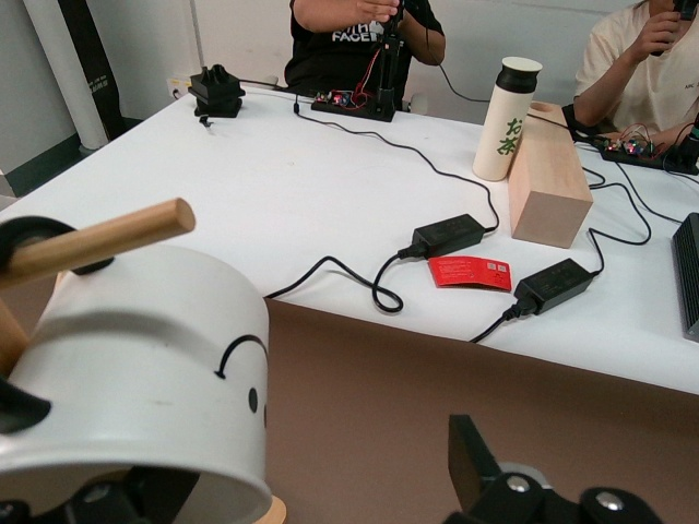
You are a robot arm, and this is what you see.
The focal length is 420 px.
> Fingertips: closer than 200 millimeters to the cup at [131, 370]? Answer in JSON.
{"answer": true}
